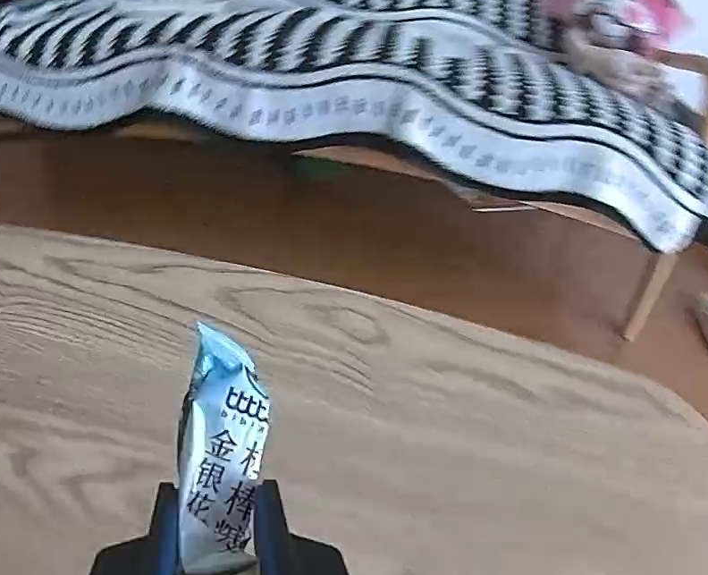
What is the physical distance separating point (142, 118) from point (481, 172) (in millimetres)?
632

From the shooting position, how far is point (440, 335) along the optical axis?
380 millimetres

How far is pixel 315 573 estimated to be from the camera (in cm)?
8.5

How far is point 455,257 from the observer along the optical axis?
1.356m

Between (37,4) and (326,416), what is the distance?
4.926ft

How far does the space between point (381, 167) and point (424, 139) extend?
5.48 inches

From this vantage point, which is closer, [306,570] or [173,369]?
[306,570]

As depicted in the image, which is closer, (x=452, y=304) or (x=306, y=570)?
(x=306, y=570)

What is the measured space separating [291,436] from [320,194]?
125.5 cm

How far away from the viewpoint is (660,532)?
0.280 meters

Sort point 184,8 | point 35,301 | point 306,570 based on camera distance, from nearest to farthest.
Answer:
1. point 306,570
2. point 35,301
3. point 184,8

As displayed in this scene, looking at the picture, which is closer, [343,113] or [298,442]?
[298,442]

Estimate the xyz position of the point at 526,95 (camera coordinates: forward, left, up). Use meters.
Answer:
(0.909, -0.319, 0.343)

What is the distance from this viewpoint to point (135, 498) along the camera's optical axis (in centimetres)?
24.4

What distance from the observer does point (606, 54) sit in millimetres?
1095

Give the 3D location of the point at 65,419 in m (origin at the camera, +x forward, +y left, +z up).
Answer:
(0.272, 0.161, -0.073)

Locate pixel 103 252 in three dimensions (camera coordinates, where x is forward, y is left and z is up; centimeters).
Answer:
(40.0, 19.4, 3.1)

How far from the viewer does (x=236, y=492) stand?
113 millimetres

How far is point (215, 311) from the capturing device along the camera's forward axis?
36.4 centimetres

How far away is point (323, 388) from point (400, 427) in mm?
52

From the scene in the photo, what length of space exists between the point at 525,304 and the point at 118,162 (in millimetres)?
1199

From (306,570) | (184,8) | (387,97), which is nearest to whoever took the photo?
(306,570)

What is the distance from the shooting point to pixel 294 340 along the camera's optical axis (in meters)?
0.355
